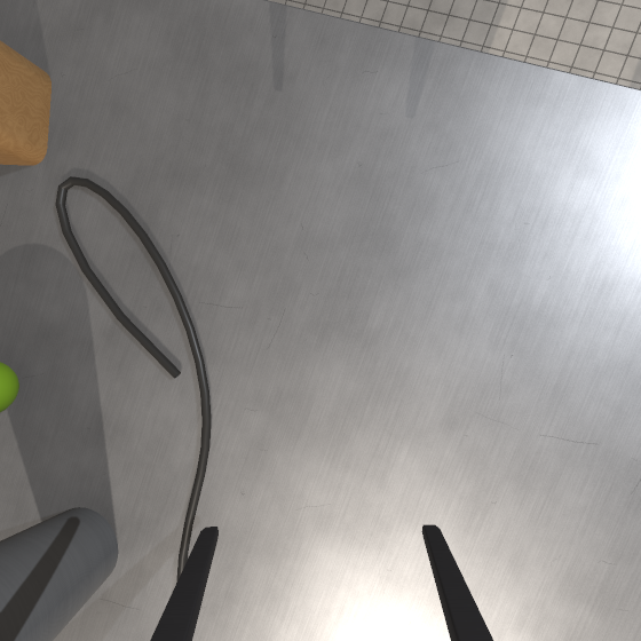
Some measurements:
How far is the cup near (53, 572) from where the picture was taken in cm? Reply in plain English. -> Estimated at 22 cm.
depth of the point at (195, 137)
In cm, please. Reply in plain English. -> About 26 cm from the camera.
From where this photo was taken, how far away is the point at (583, 212) in cm? Reply in plain English. -> 22 cm.
Is the camera more than 50 cm away from the point at (52, 175)? Yes or no? -> no
What's the camera's distance to the point at (627, 463) in cm? Reply in plain English. -> Around 22 cm.
Which sits further from the lens, the point at (594, 295) or the point at (81, 194)? Reply in plain English. -> Probably the point at (81, 194).
